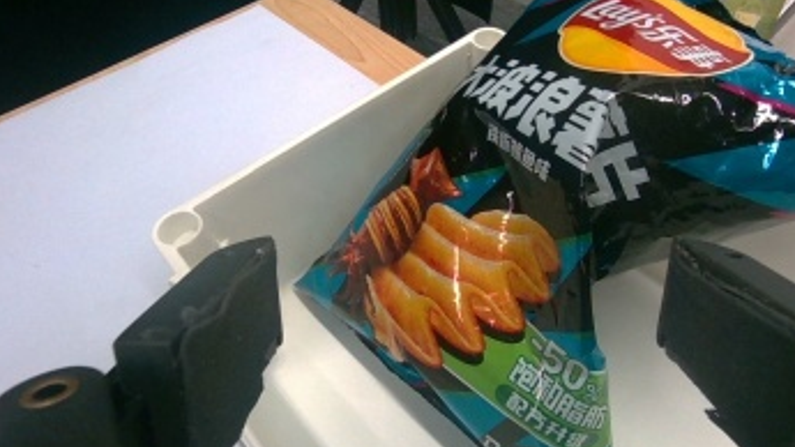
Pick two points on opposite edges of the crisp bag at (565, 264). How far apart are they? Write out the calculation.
Actual size ~ 16.8 cm
Edge pixels: (441, 406), (762, 41)
Size in the image = sqrt((762 - 441)**2 + (406 - 41)**2) = 486 px
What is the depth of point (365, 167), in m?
0.252
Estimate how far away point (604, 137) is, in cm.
15.2
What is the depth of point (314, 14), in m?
0.439
